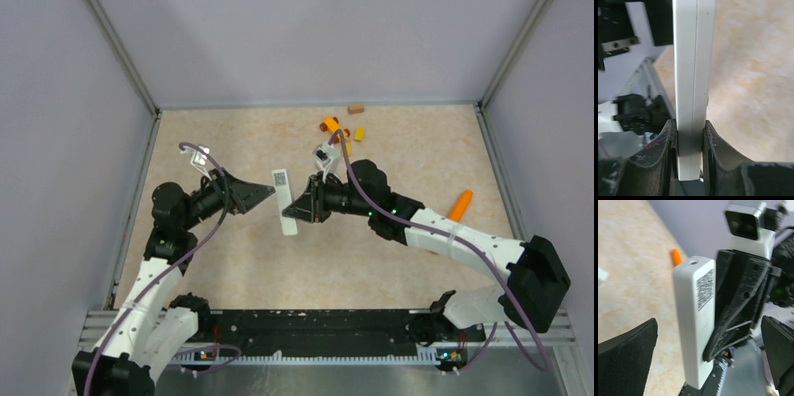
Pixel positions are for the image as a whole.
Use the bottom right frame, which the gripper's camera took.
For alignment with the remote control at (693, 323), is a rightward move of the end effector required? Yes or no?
No.
